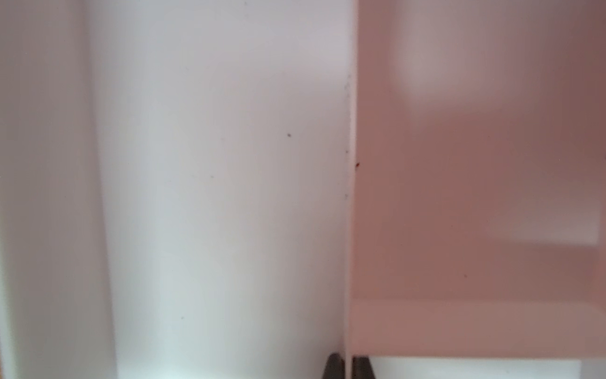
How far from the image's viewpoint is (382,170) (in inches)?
3.60

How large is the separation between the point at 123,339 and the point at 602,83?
0.534ft

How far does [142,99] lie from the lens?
98 mm

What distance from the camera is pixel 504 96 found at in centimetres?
8.3

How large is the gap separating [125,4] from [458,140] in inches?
3.92

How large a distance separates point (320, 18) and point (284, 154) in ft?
0.119

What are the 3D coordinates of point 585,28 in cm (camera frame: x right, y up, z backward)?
(7.9, 4.2, -7.7)

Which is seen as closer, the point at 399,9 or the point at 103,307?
the point at 399,9

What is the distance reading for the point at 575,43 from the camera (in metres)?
0.078

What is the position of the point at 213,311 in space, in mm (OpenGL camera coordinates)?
(-28, -37, -108)

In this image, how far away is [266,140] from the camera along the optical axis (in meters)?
0.093

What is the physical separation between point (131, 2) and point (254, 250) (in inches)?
2.88

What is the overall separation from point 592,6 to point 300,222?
0.330 ft

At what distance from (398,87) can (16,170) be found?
3.83 inches

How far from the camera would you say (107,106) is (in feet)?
0.324

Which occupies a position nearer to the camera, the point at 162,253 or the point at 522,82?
the point at 522,82

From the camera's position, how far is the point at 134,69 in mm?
97

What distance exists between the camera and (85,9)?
9.4 centimetres

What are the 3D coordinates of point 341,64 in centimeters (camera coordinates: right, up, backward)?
(1.1, 3.3, -8.8)

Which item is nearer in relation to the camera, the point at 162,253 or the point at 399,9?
the point at 399,9

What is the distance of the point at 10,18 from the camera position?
3.19 inches
